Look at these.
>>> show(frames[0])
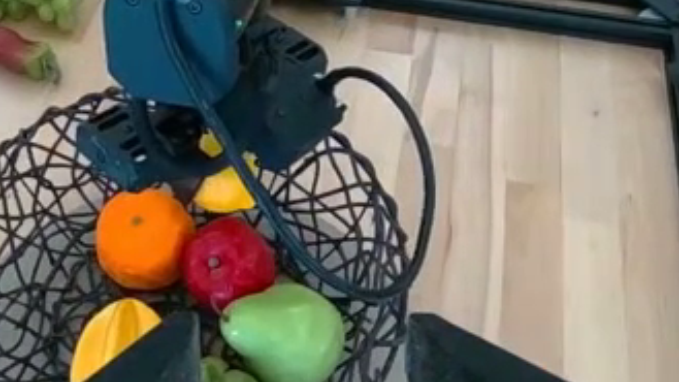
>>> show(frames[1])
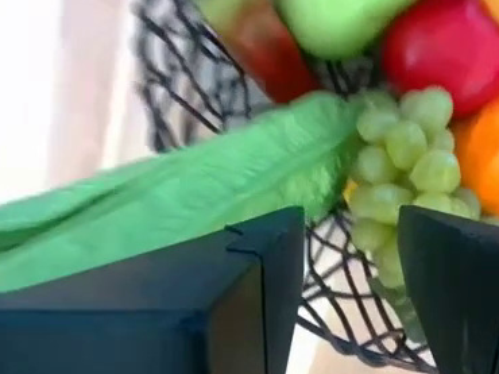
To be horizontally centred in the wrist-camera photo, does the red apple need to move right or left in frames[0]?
right
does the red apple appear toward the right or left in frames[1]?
right
